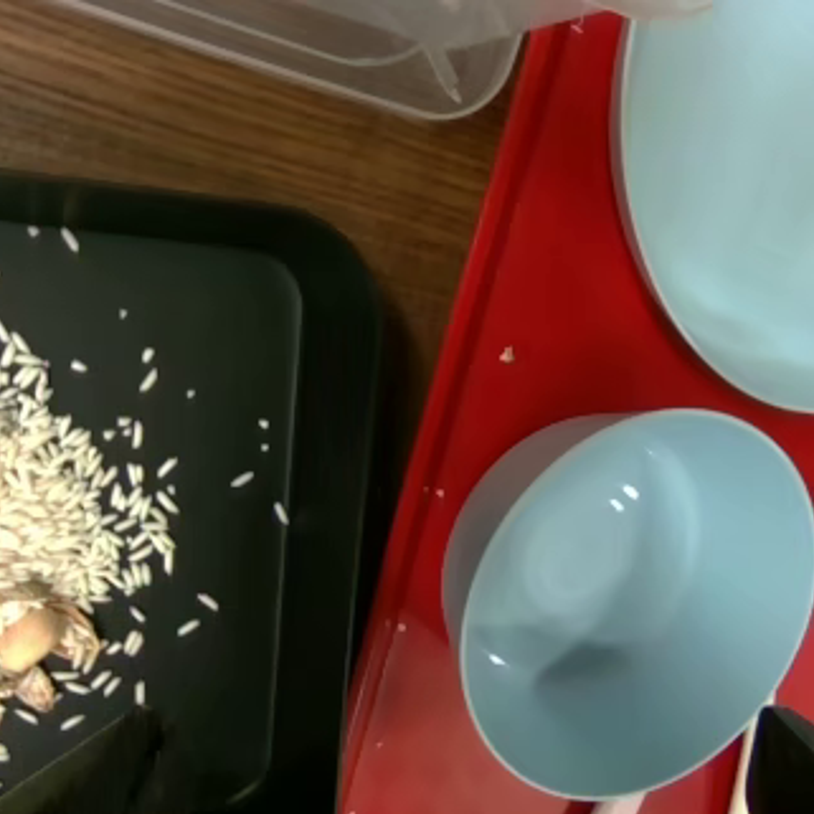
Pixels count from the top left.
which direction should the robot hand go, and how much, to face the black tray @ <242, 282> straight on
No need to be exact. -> 58 mm to the left, 20 mm up
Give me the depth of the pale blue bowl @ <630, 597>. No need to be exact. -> 282 mm
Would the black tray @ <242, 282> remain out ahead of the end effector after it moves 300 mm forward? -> No
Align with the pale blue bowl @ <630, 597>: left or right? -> Right
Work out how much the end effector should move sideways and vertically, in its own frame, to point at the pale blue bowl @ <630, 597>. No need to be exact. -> 55 mm to the right, 94 mm down
